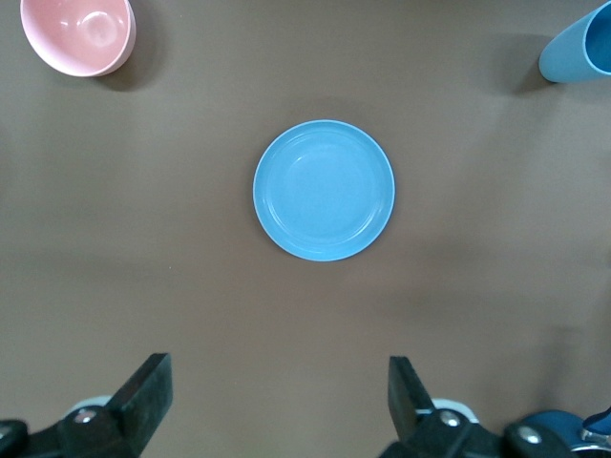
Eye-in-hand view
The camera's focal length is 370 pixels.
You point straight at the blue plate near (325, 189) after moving 39 millimetres right and 76 millimetres up.
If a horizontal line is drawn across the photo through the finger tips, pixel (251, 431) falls below it.
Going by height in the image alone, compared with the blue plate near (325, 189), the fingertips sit lower.
